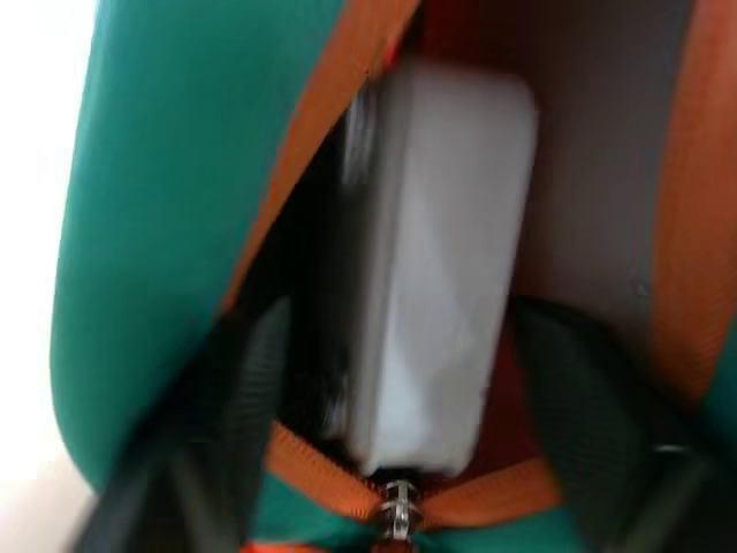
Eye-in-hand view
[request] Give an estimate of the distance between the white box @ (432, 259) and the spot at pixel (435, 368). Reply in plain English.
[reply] I get 2 centimeters.
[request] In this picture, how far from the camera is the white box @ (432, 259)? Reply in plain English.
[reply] Approximately 8 centimeters.
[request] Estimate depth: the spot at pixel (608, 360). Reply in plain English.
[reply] 7 centimeters from the camera.
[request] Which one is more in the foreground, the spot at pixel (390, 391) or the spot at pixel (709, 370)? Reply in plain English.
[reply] It's the spot at pixel (709, 370).
